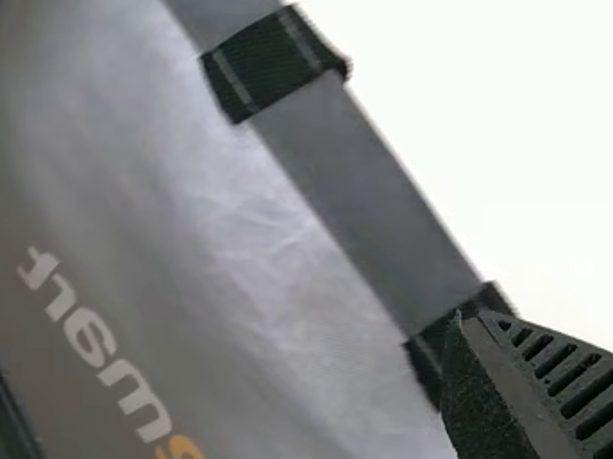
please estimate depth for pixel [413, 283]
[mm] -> 229mm.
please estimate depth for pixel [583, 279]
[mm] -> 555mm.
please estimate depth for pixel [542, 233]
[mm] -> 575mm.
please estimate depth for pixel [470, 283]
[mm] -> 223mm.
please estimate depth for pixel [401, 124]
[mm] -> 661mm.
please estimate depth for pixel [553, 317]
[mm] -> 574mm.
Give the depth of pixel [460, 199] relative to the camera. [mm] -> 623mm.
